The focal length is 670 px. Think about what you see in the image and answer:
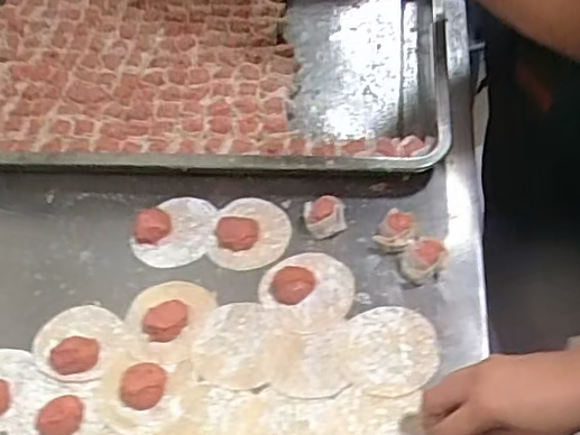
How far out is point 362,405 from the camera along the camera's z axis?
0.54 m

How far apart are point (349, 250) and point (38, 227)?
0.31 meters

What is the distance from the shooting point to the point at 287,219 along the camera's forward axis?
66.1 cm

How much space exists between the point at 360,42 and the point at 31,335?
1.599 feet

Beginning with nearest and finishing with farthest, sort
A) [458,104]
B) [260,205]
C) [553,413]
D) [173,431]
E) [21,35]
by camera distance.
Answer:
[553,413], [173,431], [260,205], [458,104], [21,35]

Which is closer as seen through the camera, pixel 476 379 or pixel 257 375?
pixel 476 379

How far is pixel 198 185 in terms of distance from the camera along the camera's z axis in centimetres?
71.5

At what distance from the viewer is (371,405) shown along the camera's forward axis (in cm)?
53.6

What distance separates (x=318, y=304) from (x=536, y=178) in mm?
280

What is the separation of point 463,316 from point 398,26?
0.39 metres

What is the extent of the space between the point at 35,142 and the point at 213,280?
0.820 ft

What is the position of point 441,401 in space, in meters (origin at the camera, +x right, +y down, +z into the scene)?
(0.109, 0.133, 0.475)

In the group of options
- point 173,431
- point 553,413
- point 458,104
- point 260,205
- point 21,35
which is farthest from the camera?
point 21,35

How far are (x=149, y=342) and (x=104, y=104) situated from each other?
0.28 meters

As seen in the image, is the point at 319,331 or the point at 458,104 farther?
the point at 458,104

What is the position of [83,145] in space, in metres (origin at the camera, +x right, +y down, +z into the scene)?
(-0.212, -0.074, 0.700)

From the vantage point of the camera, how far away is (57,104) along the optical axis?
0.74m

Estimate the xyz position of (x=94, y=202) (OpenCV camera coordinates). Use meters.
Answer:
(-0.200, -0.016, 0.699)

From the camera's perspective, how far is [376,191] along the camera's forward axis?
0.67 m

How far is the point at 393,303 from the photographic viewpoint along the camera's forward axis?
23.31 inches

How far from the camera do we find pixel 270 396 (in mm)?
550

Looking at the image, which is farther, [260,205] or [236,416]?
[260,205]

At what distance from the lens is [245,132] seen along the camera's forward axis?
0.69 meters
